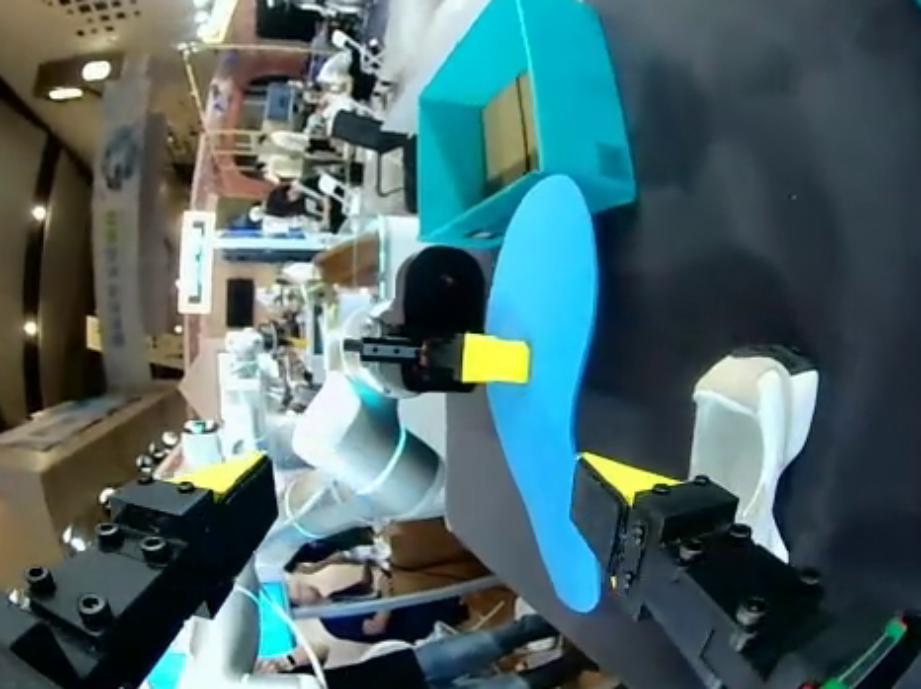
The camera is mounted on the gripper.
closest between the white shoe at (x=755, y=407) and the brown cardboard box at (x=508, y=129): The white shoe.
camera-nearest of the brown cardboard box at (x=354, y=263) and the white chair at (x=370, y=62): The brown cardboard box.
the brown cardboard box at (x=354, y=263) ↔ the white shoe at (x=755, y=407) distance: 138 centimetres.
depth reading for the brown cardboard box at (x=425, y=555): 183 centimetres.
